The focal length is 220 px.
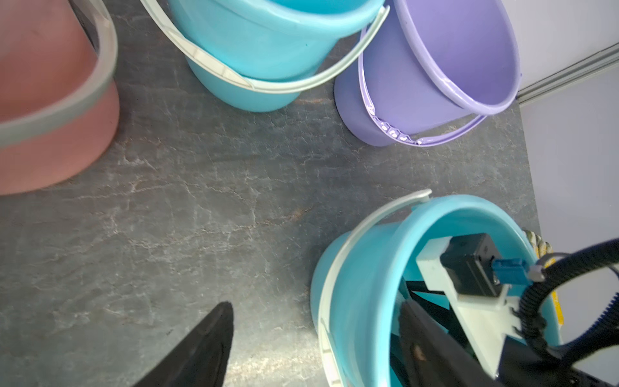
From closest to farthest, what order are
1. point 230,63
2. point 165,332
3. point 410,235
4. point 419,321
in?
point 419,321, point 410,235, point 230,63, point 165,332

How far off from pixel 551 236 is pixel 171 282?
0.852m

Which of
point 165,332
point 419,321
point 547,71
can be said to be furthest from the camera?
point 547,71

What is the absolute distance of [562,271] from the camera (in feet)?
0.414

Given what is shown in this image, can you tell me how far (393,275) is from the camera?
142mm

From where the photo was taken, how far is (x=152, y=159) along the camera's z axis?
259mm

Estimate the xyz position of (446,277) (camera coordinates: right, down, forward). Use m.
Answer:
(0.101, 0.060, 0.162)

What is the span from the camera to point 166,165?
263mm

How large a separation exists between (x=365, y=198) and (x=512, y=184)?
18.53 inches

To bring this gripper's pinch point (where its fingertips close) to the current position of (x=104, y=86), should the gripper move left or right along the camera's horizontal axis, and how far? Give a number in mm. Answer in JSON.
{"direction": "left", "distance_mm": 144}

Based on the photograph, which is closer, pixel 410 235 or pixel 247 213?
pixel 410 235

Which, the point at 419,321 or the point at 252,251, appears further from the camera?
the point at 252,251

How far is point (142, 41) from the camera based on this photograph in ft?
0.902

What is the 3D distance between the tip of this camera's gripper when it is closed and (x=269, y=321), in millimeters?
221

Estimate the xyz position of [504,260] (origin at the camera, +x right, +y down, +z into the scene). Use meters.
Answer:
(0.131, 0.044, 0.147)

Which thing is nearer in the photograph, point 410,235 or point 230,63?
point 410,235

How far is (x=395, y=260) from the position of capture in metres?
0.146

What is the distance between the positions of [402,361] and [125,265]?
0.921 feet

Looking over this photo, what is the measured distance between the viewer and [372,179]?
15.04 inches

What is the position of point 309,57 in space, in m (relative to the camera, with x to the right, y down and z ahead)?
(-0.001, -0.120, 0.209)

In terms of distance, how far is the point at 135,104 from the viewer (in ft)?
0.857

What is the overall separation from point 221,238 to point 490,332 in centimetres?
27.4

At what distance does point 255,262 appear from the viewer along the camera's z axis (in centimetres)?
28.5

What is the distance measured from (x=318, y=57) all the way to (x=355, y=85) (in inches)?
3.68

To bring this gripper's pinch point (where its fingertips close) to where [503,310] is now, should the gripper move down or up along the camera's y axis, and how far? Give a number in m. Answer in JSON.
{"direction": "down", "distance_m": 0.029}

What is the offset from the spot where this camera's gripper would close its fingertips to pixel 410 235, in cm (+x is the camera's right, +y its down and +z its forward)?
(7.1, -2.1, 5.9)

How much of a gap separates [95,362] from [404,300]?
1.030ft
